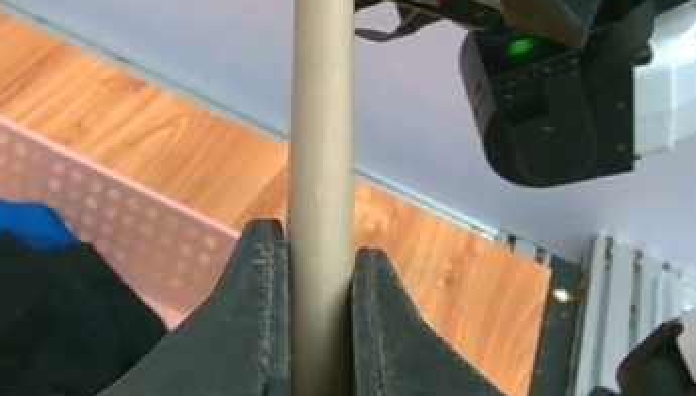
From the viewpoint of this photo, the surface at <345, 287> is 12.9 cm away.
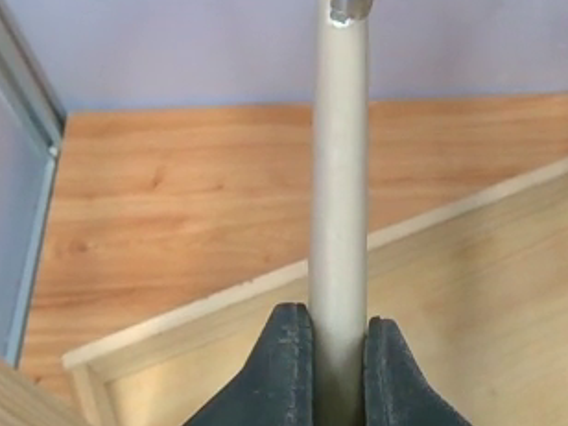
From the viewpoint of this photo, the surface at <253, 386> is 10.4 cm away.
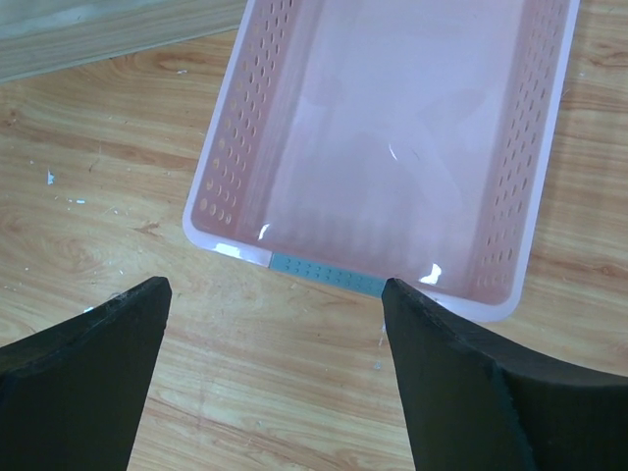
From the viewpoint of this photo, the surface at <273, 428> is 32.4 cm away.
